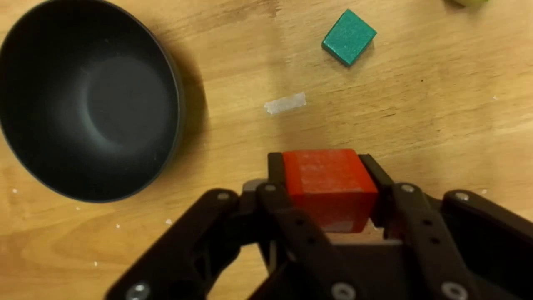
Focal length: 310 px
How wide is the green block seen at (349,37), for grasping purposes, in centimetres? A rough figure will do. around 3 centimetres
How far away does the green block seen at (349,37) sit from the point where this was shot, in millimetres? around 257 millimetres
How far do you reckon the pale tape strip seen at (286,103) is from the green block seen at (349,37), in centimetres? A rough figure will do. around 8 centimetres
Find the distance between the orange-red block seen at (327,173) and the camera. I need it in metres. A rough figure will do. around 0.14 metres
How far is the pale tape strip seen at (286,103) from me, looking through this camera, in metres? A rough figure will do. around 0.30 metres
